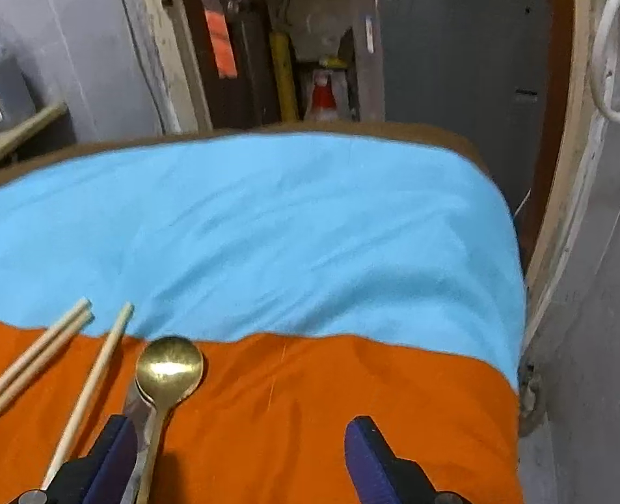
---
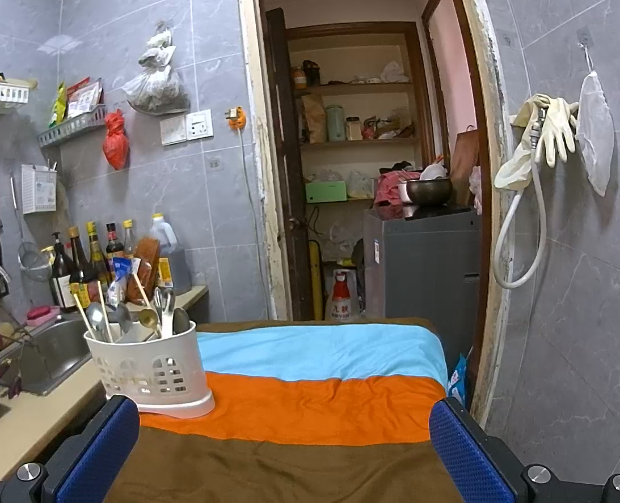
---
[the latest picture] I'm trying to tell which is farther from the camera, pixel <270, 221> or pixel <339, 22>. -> pixel <339, 22>
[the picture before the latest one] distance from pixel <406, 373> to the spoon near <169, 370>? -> 9.3 centimetres
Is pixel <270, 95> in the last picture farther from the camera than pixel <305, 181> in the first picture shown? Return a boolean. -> true
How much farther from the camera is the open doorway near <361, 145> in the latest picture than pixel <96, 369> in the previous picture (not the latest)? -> 211.0 centimetres
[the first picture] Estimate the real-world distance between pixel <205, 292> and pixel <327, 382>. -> 7.1 centimetres
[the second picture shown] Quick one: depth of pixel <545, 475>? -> 5.7 centimetres
